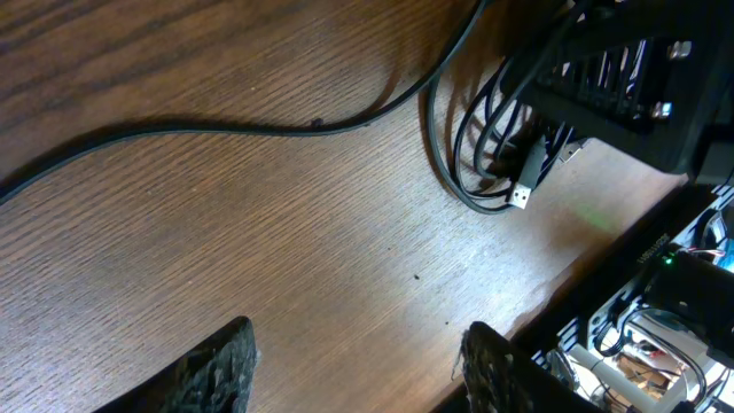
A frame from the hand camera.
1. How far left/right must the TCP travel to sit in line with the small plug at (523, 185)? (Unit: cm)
right by 9.3
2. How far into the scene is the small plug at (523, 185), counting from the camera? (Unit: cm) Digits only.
22.1
